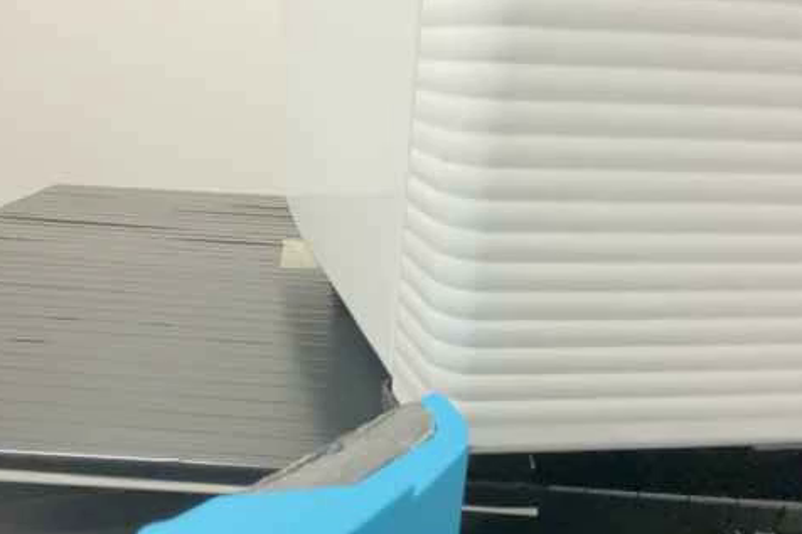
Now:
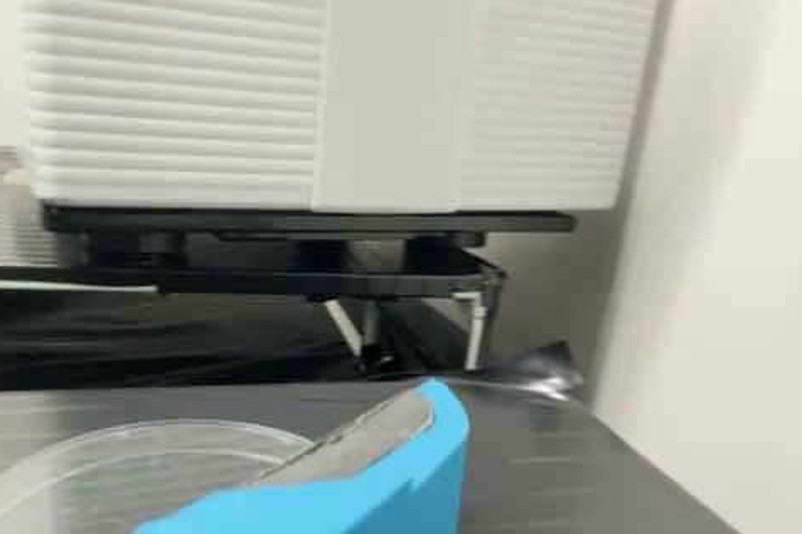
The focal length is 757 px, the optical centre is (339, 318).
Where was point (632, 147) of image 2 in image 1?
out of view
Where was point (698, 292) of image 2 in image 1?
out of view
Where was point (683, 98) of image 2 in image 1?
out of view
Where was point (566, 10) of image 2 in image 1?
out of view
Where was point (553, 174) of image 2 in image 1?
out of view
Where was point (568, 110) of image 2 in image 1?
out of view
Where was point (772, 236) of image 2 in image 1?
out of view
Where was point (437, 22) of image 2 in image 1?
out of view
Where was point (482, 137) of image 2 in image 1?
out of view
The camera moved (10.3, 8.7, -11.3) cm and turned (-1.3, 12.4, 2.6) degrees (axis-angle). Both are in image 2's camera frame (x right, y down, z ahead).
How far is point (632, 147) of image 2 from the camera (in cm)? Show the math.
Match in image 1: out of view, so can't triangulate
Depth by eye ≈ 37.5 cm
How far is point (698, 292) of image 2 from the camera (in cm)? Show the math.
Match in image 1: out of view, so can't triangulate
Depth by eye ≈ 34.2 cm
